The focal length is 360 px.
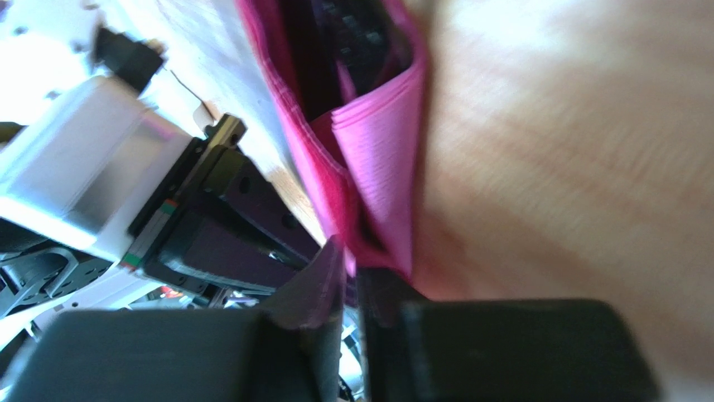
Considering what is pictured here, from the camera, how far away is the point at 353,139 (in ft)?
0.267

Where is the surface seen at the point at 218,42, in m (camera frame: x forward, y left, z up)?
(0.179, 0.067, 0.079)

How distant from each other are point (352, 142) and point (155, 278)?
110 mm

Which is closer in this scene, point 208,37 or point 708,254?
point 708,254

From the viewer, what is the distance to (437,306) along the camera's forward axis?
0.112ft

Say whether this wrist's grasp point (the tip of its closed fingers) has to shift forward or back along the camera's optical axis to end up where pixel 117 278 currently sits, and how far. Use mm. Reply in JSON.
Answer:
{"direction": "forward", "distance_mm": 323}

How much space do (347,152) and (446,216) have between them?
31 mm

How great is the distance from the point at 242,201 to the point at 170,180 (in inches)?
1.15

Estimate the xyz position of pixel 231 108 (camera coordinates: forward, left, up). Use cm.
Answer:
(27.5, 9.2, 7.0)

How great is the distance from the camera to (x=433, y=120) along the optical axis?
0.237 ft

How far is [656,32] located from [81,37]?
5.01 inches

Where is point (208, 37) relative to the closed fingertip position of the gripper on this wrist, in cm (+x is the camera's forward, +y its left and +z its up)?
(3.9, 7.5, 10.3)

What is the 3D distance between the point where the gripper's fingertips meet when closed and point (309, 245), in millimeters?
41

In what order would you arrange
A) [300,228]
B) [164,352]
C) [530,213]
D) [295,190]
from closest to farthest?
[164,352]
[530,213]
[300,228]
[295,190]

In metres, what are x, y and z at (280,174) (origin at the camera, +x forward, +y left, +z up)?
(0.278, 0.055, 0.019)

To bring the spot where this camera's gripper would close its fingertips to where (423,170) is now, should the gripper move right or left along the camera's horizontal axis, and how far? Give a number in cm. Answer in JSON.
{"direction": "right", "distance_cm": 1.8}

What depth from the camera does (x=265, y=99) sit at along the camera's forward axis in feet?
0.568

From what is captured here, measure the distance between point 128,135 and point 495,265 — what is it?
10.4 centimetres

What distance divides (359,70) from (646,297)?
0.209 ft

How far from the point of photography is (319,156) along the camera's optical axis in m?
0.102

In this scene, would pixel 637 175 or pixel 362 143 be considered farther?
pixel 362 143

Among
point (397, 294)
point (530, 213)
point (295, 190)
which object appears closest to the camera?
point (530, 213)

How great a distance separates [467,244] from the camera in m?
0.093

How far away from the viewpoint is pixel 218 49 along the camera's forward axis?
0.624ft

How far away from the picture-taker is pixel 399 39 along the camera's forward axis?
63 millimetres

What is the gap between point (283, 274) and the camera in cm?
17.8

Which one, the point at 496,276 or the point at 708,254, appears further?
the point at 496,276
